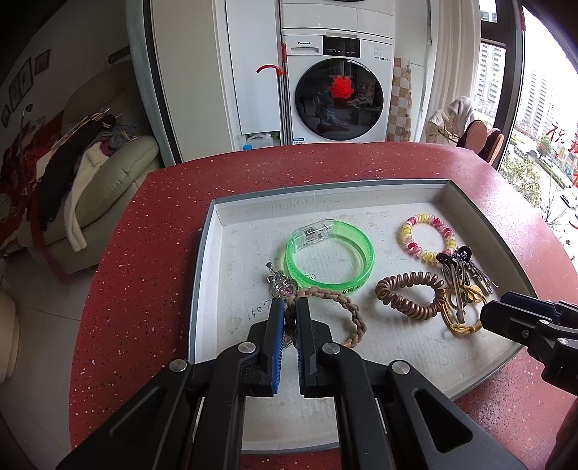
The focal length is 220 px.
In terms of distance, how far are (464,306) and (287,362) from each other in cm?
15.0

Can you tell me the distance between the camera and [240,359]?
2.87 inches

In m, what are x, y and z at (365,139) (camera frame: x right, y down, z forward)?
(0.441, -0.649, 1.178)

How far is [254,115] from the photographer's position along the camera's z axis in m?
1.075

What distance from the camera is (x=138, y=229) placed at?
252 mm

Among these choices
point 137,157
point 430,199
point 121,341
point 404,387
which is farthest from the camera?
point 137,157

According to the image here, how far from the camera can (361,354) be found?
13.7 centimetres

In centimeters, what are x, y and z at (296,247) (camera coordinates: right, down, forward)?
(0.4, 0.0, 19.6)

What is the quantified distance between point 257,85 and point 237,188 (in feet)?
3.325

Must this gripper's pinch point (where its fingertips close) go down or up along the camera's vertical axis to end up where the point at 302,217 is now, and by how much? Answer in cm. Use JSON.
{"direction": "up", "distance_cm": 6.7}

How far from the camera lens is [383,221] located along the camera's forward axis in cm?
22.6

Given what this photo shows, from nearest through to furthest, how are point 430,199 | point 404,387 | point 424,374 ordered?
point 404,387, point 424,374, point 430,199

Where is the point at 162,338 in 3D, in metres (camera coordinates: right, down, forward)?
(-0.109, 0.077, 0.154)

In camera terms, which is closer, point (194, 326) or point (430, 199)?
point (194, 326)

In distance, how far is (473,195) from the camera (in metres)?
0.269

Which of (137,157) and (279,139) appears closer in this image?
(137,157)

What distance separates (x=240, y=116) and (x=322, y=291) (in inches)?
48.50

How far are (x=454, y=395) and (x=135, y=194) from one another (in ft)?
1.593

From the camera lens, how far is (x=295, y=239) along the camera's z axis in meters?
0.193

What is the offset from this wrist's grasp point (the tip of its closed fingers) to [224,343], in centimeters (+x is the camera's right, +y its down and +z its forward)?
(-4.9, 3.6, 1.8)

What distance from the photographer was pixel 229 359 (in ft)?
0.237

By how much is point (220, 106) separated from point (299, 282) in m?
0.885

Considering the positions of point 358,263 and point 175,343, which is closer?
point 175,343

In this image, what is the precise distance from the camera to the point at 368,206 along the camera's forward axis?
242 millimetres

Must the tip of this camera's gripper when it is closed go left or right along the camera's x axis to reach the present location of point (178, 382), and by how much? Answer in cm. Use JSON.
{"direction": "left", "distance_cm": 3.8}

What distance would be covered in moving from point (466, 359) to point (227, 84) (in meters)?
1.176

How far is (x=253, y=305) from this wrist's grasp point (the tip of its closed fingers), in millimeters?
50
